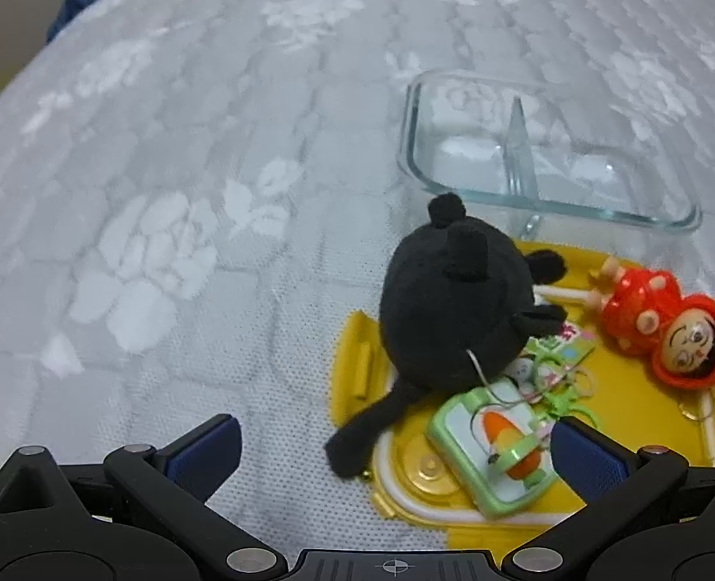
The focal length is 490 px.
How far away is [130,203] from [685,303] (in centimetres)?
35.8

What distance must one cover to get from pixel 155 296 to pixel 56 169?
0.625ft

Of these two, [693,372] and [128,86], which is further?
[128,86]

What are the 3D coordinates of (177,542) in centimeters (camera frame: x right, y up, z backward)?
(-3.0, -4.0, -6.7)

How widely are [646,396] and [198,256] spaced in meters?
0.274

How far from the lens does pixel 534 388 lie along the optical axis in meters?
0.223

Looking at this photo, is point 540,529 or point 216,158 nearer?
point 540,529

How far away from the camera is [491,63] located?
1.416 ft

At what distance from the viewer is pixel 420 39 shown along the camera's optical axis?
45.8 cm

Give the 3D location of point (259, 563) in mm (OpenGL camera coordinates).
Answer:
(-15, -39, -61)

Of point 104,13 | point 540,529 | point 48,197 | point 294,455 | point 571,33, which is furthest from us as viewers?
point 104,13

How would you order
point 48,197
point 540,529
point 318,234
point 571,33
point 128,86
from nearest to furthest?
point 540,529 → point 318,234 → point 48,197 → point 128,86 → point 571,33

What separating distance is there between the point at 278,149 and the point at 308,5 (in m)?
0.293

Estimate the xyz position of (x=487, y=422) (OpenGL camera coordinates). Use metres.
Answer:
(0.055, -0.057, -0.197)

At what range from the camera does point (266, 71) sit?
1.370ft

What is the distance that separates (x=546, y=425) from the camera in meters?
0.192

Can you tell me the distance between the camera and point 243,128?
0.366 m

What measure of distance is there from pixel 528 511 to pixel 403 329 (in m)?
0.103

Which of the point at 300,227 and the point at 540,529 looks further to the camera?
the point at 300,227

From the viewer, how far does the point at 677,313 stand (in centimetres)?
21.2

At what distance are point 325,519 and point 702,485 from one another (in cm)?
16.7

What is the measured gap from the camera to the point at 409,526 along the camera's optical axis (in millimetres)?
201

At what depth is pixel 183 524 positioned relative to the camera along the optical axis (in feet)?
0.228
